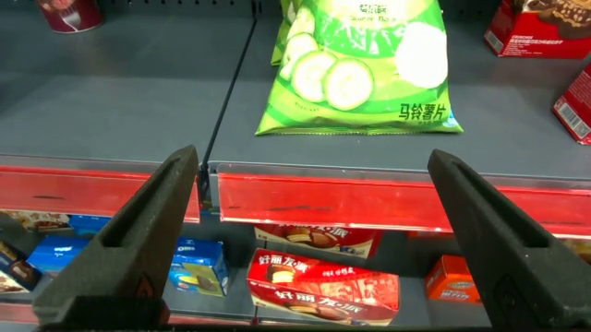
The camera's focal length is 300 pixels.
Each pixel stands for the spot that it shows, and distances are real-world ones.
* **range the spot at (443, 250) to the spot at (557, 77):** 378 mm
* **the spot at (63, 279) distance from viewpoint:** 66 mm
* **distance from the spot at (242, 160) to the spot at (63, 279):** 165 mm
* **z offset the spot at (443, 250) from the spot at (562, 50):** 260 mm
